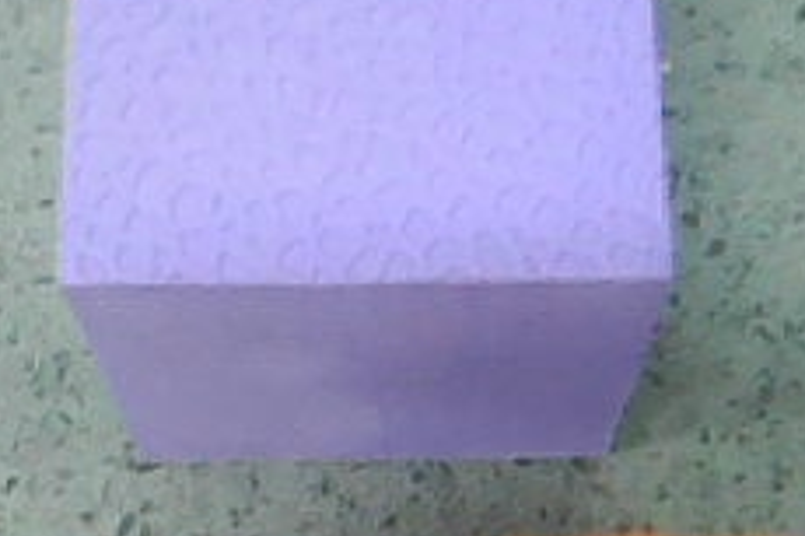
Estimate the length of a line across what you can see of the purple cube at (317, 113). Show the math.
Physical size ≈ 5.9 cm
Endpoints: (68, 113), (659, 113)
Apparent size = 659 - 68 = 591 px
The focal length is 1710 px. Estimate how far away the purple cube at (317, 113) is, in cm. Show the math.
Distance from the camera = focal length · physical size / apparent size = 1710 · 5.9 / 591 = 17.1 cm
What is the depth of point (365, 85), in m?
0.17
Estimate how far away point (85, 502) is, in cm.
22.0
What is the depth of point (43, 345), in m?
0.23
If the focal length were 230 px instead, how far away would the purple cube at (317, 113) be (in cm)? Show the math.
Distance from the camera = focal length · physical size / apparent size = 230 · 5.9 / 591 = 2.3 cm
